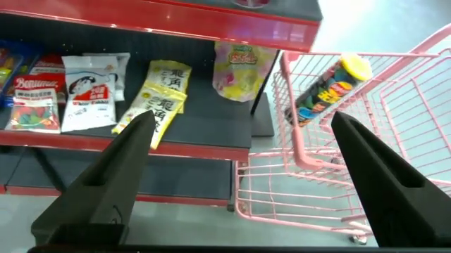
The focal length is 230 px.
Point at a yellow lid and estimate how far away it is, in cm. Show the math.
Pixel: (356, 64)
Edges: (341, 58), (372, 75)
Size in pixels = √((372 − 341)² + (75 − 58)²) = 35 px
Actual size ≈ 7.1 cm
Depth = focal length × actual size / size in pixels = 230 × 7.1 / 35 = 46.7 cm
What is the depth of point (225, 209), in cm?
105.2
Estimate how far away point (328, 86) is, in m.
0.480
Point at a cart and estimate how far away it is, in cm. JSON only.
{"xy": [306, 197], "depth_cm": 114.1}
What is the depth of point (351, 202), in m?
1.167
